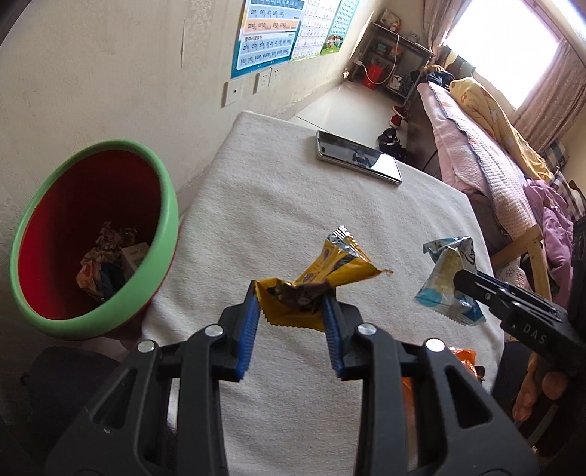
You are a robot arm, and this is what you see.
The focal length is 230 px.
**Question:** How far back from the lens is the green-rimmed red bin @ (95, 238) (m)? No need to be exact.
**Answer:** 0.29 m.

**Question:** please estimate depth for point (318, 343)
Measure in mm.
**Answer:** 204 mm.

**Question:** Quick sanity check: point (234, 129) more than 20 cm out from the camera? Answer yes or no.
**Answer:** Yes.

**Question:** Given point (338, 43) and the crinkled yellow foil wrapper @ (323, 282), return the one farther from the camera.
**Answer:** Point (338, 43).

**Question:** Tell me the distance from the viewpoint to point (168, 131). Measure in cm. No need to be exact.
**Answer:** 46 cm.

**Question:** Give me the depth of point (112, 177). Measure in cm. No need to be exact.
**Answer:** 25 cm.

